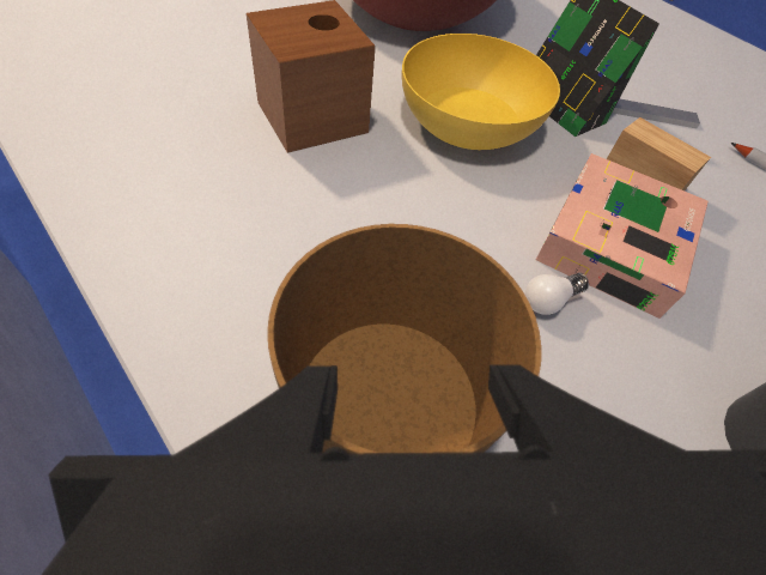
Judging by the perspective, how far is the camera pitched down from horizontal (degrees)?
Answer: 54
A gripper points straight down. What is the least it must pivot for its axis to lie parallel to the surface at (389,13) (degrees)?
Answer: 41
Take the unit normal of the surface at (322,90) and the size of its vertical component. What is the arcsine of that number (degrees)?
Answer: 0
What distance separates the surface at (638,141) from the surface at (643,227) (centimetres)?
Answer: 7.6
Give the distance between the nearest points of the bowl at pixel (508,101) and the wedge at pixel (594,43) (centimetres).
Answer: 2.1
